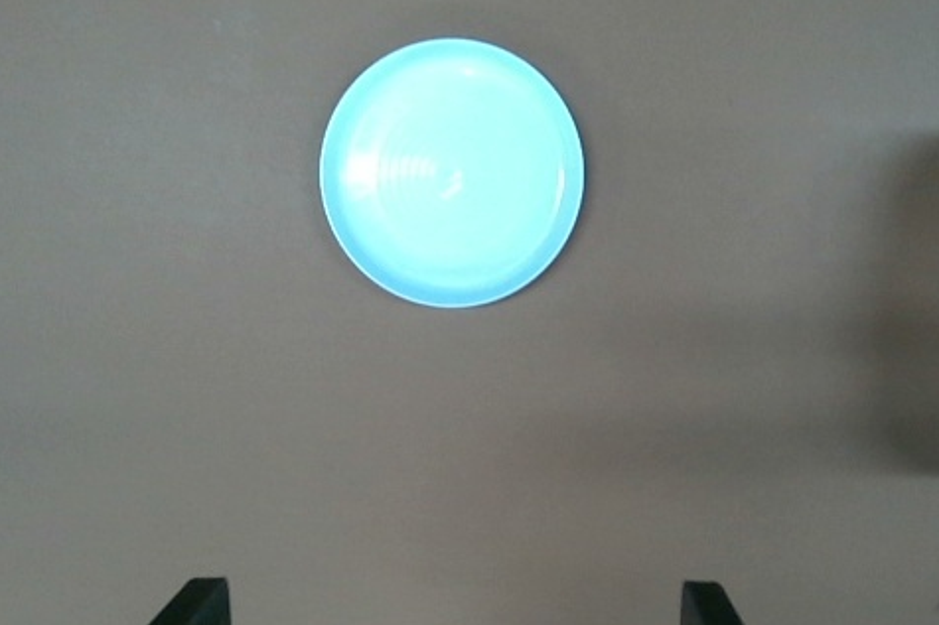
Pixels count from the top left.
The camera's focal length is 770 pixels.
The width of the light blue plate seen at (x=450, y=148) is 184 millimetres.
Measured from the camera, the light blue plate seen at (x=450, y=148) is 546 millimetres away.
